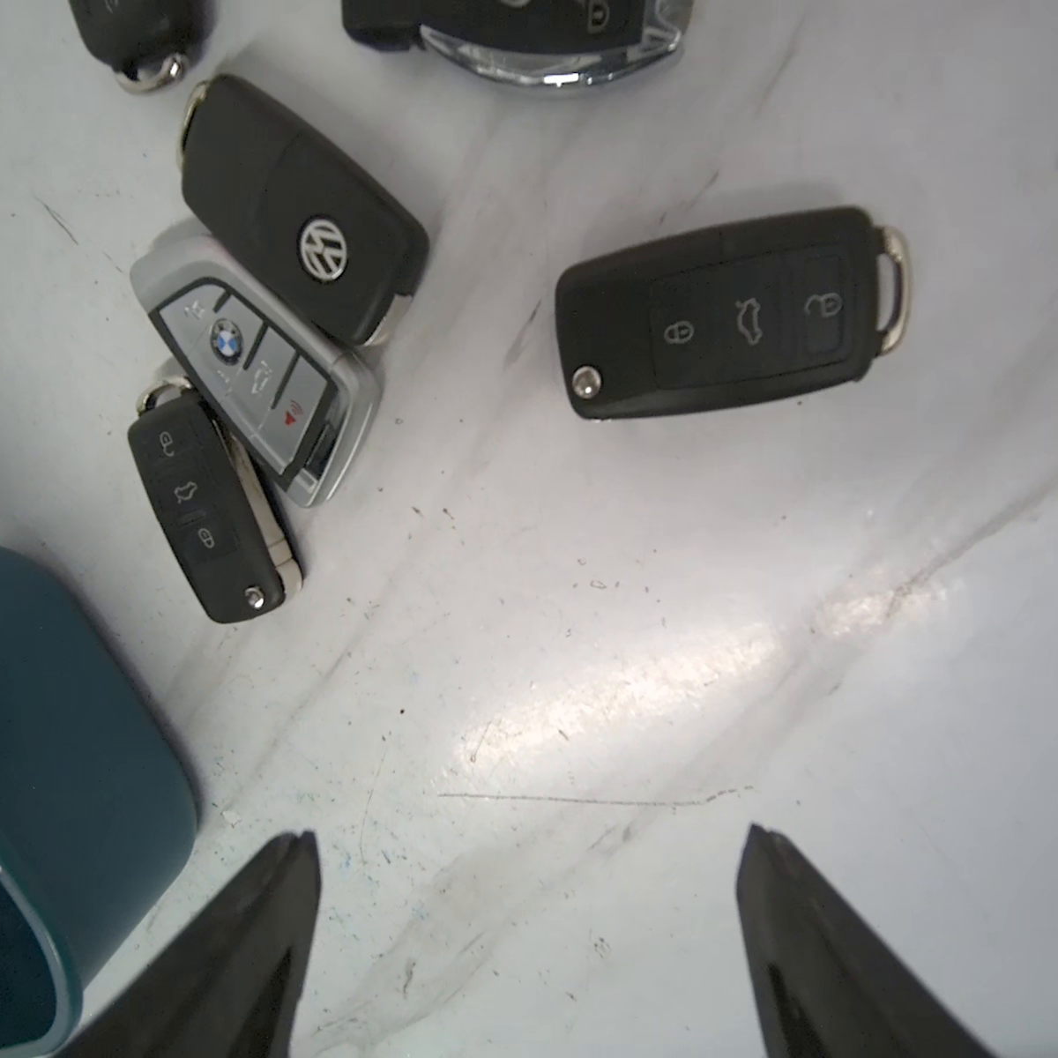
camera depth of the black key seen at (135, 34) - 5.4 in
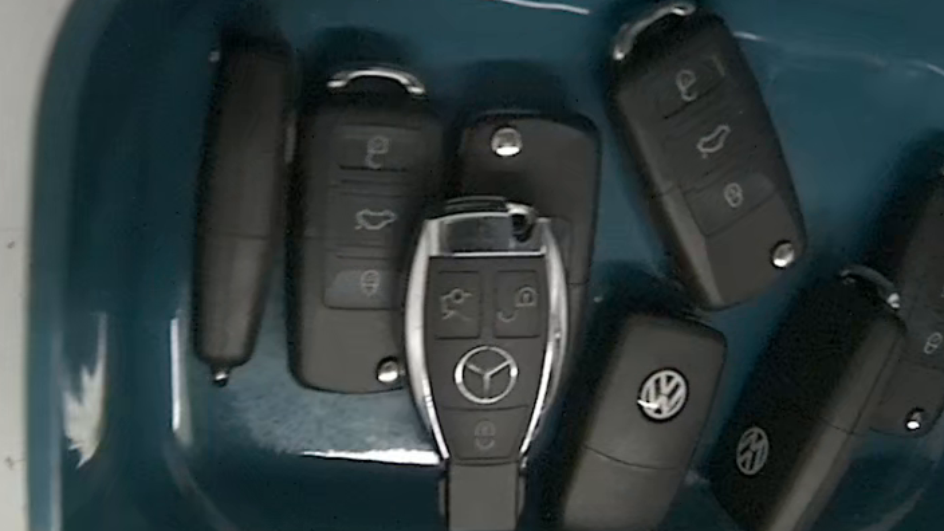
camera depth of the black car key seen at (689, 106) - 7.7 in
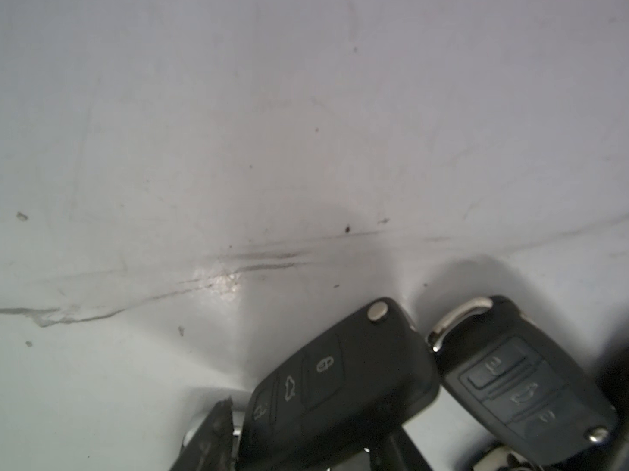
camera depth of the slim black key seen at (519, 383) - 3.5 in
